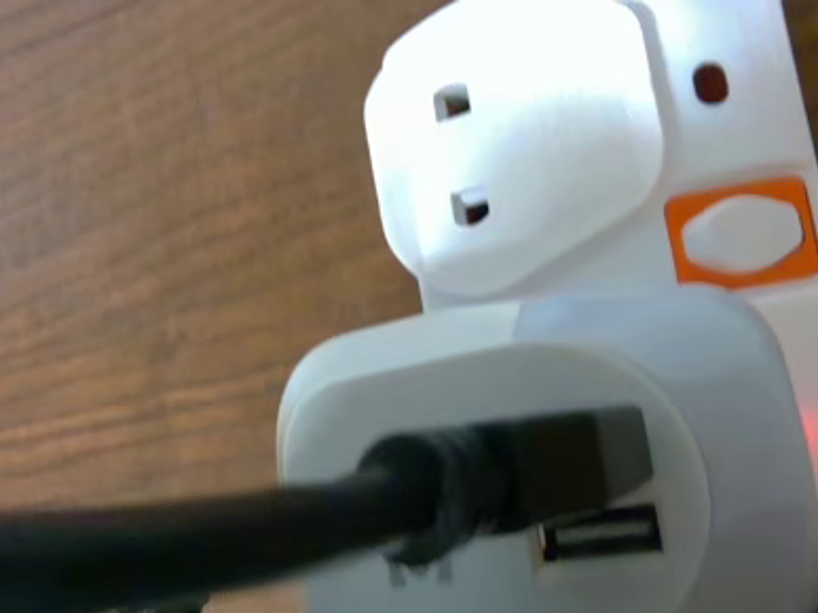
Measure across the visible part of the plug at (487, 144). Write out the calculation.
Physical span ≈ 4.6 cm
Edge pixels: (372, 168), (658, 110)
Span in pixels = √((658 − 372)² + (168 − 110)²) = 292 px
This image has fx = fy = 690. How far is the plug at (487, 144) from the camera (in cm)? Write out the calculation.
Depth = focal length × physical span / span in pixels = 690 × 4.6 / 292 = 10.9 cm
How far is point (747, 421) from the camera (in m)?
0.073
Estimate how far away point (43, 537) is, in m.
0.028
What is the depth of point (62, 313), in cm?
18.4
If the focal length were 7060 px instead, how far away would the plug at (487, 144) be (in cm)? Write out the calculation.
Depth = focal length × physical span / span in pixels = 7060 × 4.6 / 292 = 111.2 cm
